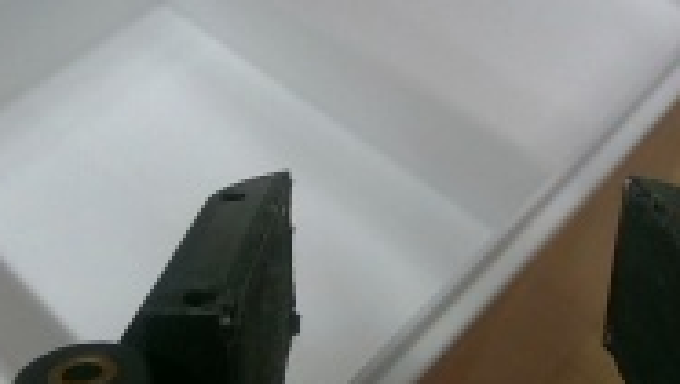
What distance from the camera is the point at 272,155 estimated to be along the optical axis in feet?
0.562

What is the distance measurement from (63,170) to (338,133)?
0.058 meters

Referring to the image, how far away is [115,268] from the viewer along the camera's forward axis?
6.02 inches

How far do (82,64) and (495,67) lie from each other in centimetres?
9.4

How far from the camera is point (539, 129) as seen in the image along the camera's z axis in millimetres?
163

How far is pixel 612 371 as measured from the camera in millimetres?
231

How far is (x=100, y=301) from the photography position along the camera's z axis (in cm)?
14.6

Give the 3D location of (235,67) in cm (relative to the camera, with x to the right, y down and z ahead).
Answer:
(-2.4, -2.9, 18.5)

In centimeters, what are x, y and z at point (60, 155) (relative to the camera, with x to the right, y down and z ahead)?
(-5.9, -0.8, 17.1)

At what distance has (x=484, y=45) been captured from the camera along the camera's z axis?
175 mm

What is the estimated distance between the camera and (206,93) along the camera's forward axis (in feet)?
0.592

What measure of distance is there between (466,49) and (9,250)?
0.338 feet

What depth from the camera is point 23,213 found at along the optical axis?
163 mm

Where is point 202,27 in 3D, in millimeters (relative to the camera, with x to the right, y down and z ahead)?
(-32, -39, 189)

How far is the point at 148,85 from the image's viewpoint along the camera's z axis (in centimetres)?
18.2
